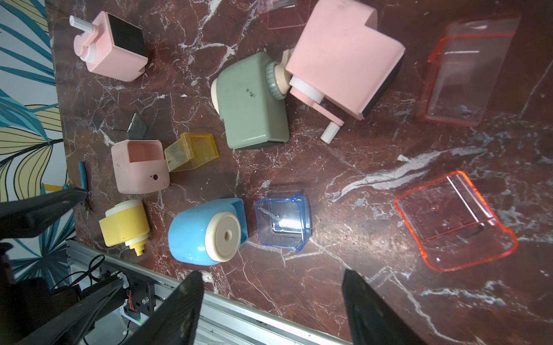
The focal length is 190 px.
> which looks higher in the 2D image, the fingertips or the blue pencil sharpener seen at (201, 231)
the blue pencil sharpener seen at (201, 231)
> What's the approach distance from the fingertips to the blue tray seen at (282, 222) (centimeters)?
13.0 cm
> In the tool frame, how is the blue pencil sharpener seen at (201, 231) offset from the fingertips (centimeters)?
left by 7.3 cm, then down by 5.3 cm, then forward by 8.8 cm
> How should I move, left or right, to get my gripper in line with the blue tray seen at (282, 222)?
right
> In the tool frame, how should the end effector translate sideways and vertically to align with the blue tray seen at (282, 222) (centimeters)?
right by 1.3 cm, then down by 7.8 cm
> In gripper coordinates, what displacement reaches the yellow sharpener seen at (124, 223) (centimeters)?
left by 26.0 cm, then down by 14.2 cm, then forward by 20.0 cm
